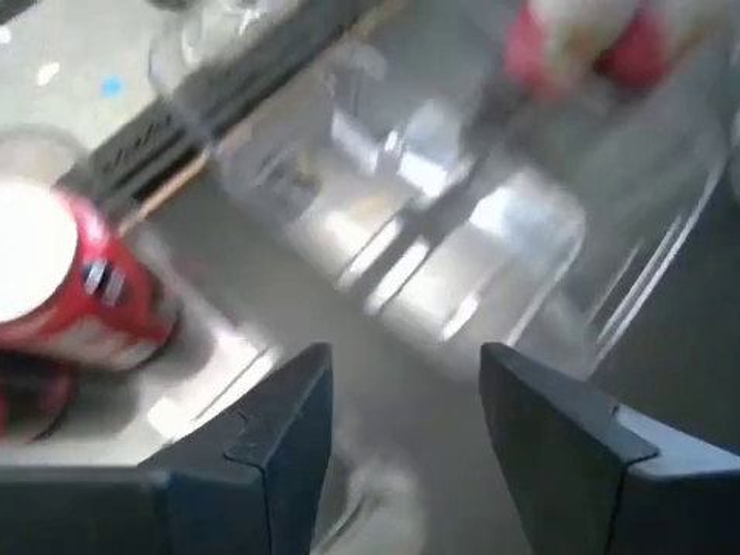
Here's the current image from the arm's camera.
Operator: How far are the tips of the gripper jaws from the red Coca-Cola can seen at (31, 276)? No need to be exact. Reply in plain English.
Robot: The distance from the fingertips to the red Coca-Cola can seen at (31, 276) is 144mm.
